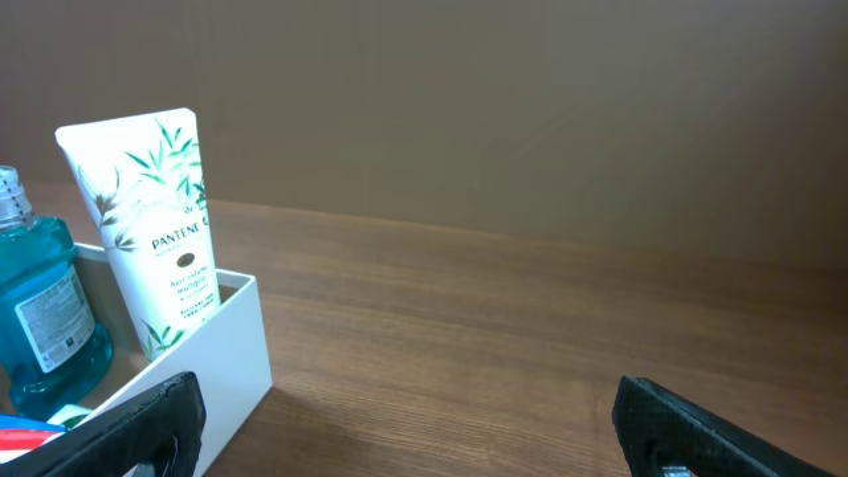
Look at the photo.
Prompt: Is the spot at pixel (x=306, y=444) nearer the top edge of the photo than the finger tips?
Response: No.

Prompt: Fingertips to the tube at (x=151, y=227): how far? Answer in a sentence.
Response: Measured at the fingertips, my distance to the tube at (x=151, y=227) is 212 mm.

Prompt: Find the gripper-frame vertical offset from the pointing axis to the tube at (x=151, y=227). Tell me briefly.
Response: It's 23 mm down in the gripper's frame.

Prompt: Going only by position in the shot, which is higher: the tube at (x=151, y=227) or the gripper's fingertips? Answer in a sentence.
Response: The tube at (x=151, y=227) is higher in the shot.

